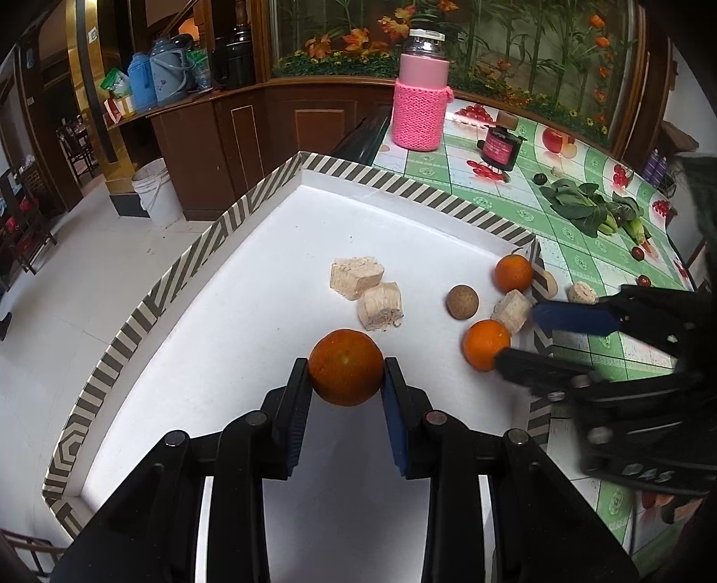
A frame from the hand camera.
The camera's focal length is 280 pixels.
Grasp planning: width of the orange @ <344, 363>? [millimetres] A rough figure will do. Say it as you would aloud. Answer: thirty millimetres
Depth to the pink bottle @ <421, 96>, please. [millimetres] A rough figure will do. Say it as you would aloud. Answer: two hundred eighty-three millimetres
What's the camera depth reading for the dark jar @ <501, 146>? [millimetres] A rough figure will do. Say it as you would aloud. Answer: three hundred sixteen millimetres
Which is further off, the brown fruit @ <461, 300> or the orange @ <344, 363>? Answer: the brown fruit
